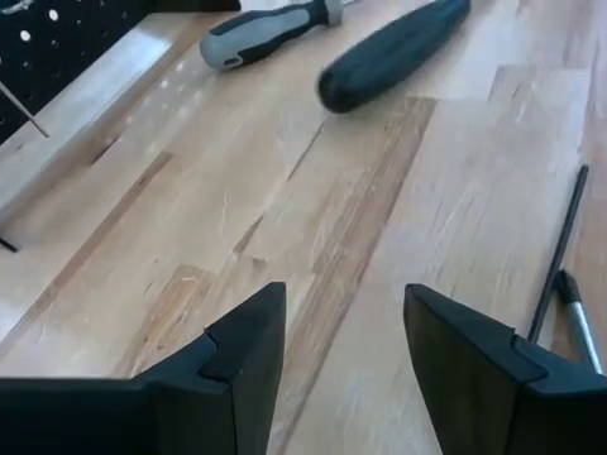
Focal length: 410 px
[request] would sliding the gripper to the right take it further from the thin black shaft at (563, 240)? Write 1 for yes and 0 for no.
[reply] 0
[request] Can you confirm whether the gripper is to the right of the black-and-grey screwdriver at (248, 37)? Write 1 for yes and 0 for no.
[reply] 1
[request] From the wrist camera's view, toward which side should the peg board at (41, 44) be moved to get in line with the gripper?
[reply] right
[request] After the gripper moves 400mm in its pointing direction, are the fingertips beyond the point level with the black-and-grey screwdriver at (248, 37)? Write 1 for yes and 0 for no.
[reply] 1
